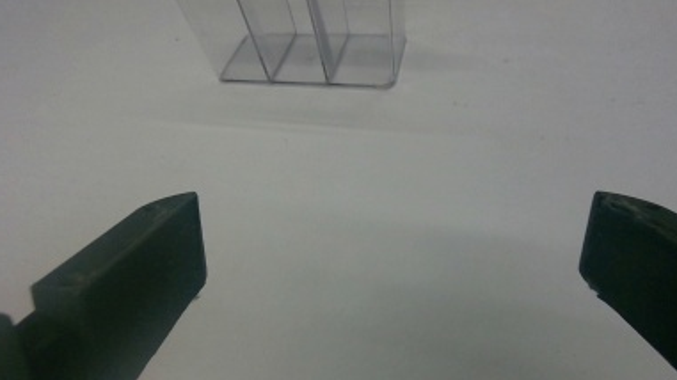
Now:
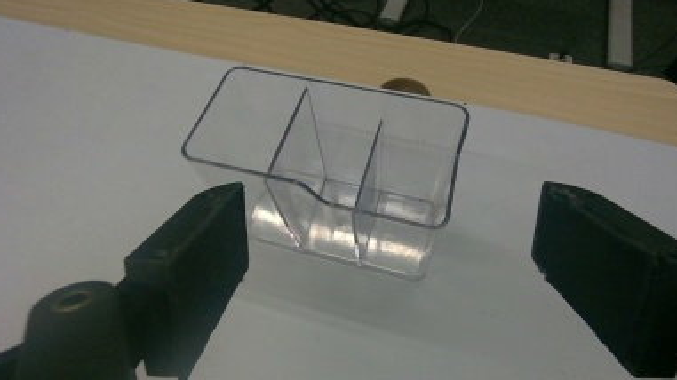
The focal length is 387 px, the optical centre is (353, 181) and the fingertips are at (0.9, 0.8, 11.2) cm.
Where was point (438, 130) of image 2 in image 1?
out of view
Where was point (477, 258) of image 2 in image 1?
[446, 66]
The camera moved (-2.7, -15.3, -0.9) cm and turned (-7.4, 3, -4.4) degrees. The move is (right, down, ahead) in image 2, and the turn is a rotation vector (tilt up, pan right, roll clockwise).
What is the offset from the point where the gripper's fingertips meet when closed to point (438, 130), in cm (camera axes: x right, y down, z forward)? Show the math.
Match in image 1: out of view, so can't triangulate
Depth by eye ≈ 21.5 cm
Right of the camera = (x − centre x) × depth ÷ focal length = (438 − 353) × 21.5 ÷ 387 = 4.7 cm
Down from the camera = (y − centre y) × depth ÷ focal length = (130 − 181) × 21.5 ÷ 387 = -2.8 cm
Offset = (right, down, depth) − fingertips = (4.7, -2.8, 21.5) − (0.9, 0.8, 11.2) = (3.8, -3.6, 10.3) cm
If I closed now, would that point be between the fingertips? no
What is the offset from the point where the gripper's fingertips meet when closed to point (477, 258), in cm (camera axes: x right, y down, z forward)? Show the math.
Match in image 1: (446, 66)
Lens distortion: small
With the camera's turn undone = (446, 66) rotated by (7.4, -3, 4.4) degrees = (439, 18)
Parallax in y = 18 − 258 = -240 px
Pixels from centre = 18 − 181 = -163 px
Depth = (focal length × move down − pixels from centre × move ahead) ÷ parallax = (387 × (-15.3) − (-163) × (-0.9)) ÷ (-240) = (-5921.1 − 146.7) ÷ (-240) = -6067.8 ÷ (-240) = 25.3 cm
Right of the camera = (x − centre x) × depth ÷ focal length = (477 − 353) × 25.3 ÷ 387 = 8.1 cm
Down from the camera = (y − centre y) × depth ÷ focal length = (258 − 181) × 25.3 ÷ 387 = 5.0 cm
Offset = (right, down, depth) − fingertips = (8.1, 5.0, 25.3) − (0.9, 0.8, 11.2) = (7.2, 4.2, 14.1) cm
If I closed now, would that point be between the fingertips? no
